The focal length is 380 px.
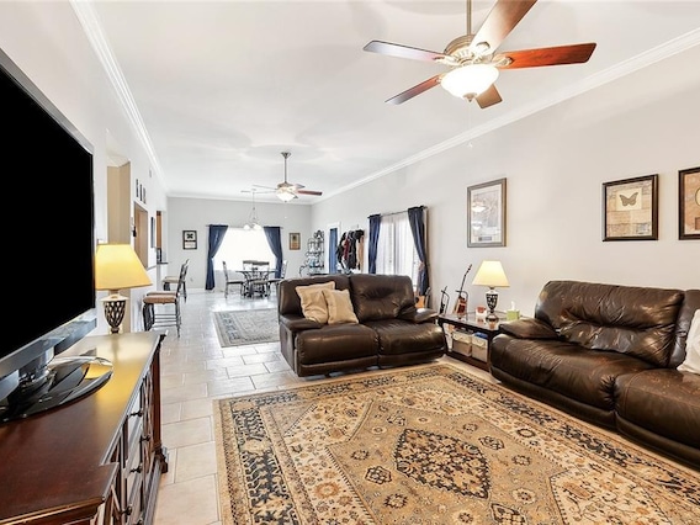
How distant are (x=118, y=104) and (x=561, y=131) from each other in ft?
14.7

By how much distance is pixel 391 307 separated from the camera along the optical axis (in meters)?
4.62

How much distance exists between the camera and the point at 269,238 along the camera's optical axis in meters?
11.8

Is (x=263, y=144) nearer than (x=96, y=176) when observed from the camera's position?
No

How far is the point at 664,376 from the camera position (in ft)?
7.85

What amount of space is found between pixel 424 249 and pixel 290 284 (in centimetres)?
255

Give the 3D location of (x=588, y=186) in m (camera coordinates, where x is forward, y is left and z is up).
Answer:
(3.63, -2.33, 0.74)

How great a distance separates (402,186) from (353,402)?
4.54m

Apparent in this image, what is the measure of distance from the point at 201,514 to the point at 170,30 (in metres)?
3.13

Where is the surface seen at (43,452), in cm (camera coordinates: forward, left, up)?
(95, 74, -46)

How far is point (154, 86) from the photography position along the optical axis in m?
3.78

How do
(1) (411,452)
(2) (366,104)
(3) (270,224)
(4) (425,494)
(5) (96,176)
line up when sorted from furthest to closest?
(3) (270,224), (2) (366,104), (5) (96,176), (1) (411,452), (4) (425,494)

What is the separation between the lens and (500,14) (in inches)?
73.1

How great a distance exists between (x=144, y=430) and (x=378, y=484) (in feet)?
3.98

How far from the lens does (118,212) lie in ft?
13.5

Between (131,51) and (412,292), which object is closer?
(131,51)

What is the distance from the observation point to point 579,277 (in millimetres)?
3717

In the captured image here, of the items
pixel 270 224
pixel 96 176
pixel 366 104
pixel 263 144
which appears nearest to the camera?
pixel 96 176

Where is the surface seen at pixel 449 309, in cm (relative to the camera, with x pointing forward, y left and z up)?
(556, -147, -70)

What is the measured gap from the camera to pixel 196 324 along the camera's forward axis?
6541 millimetres

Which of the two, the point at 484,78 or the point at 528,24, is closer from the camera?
the point at 484,78

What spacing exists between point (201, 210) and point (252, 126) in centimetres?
692

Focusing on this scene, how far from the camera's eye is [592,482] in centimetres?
203
